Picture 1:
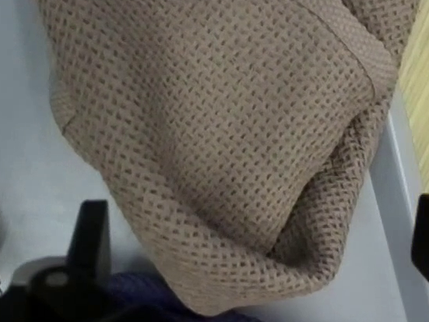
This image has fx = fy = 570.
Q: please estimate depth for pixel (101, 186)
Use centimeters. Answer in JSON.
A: {"value_cm": 27.8}
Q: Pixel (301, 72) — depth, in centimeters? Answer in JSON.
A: {"value_cm": 26.2}
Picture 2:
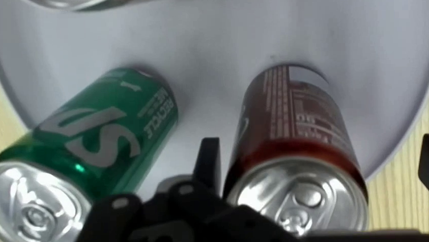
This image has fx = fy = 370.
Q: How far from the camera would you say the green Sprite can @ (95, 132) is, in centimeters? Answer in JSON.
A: {"value_cm": 17.4}
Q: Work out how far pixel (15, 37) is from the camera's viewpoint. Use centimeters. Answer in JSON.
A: {"value_cm": 23.8}
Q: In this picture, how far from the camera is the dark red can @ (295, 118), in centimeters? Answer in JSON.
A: {"value_cm": 15.7}
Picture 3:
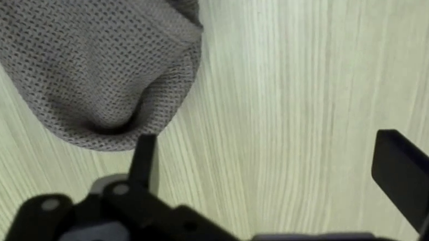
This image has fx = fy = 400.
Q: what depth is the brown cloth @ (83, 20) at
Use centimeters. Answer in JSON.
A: {"value_cm": 25.6}
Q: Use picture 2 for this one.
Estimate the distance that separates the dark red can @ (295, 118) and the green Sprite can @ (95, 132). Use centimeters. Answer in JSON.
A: {"value_cm": 9.0}
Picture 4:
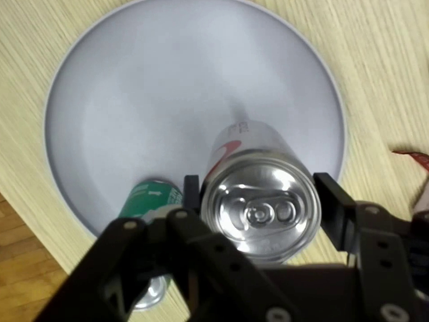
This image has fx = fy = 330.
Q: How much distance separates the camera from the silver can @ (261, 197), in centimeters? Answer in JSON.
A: {"value_cm": 15.0}
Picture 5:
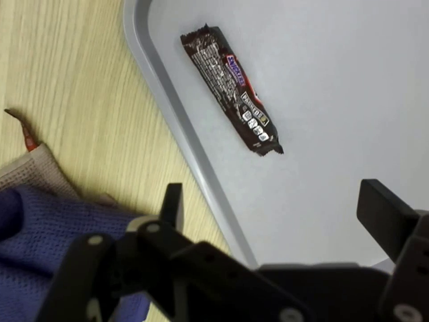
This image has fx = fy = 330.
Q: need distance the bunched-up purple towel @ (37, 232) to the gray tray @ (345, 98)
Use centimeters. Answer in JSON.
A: {"value_cm": 31.4}
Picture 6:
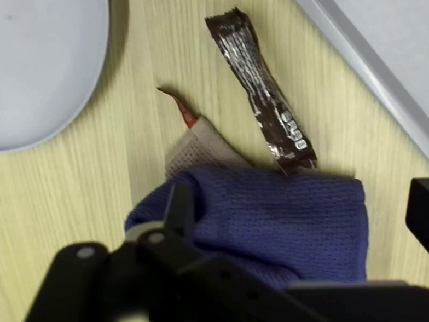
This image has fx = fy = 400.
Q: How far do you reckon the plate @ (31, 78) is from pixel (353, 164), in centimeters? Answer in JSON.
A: {"value_cm": 28.2}
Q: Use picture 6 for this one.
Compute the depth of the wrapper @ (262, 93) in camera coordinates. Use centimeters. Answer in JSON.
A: {"value_cm": 29.1}
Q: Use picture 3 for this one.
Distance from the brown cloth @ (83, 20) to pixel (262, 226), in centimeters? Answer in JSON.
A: {"value_cm": 31.4}
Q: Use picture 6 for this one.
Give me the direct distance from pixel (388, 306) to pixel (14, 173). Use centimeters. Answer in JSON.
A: {"value_cm": 38.1}
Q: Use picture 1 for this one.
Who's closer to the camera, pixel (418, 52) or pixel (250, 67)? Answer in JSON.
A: {"value": "pixel (250, 67)"}
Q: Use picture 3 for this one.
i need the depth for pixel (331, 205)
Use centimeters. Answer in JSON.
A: {"value_cm": 45.4}
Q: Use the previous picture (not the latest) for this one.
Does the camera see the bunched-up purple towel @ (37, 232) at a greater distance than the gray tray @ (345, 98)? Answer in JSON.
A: {"value": false}
